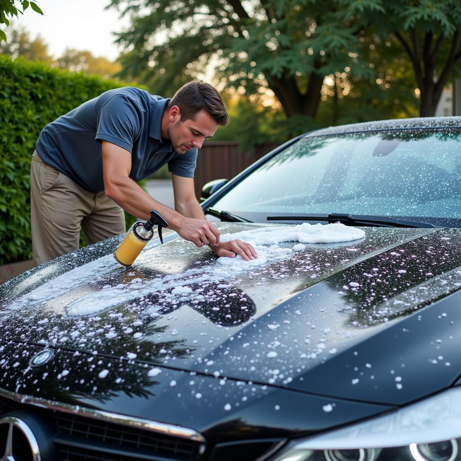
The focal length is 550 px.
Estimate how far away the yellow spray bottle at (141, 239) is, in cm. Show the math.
Edges: (114, 258), (164, 219)
Physical size ~ 25.6 cm
Size in the image = sqrt((164 - 114)**2 + (258 - 219)**2) = 63 px
Depth = focal length * physical size / size in the image = 550 * 25.6 / 63 = 223.5 cm
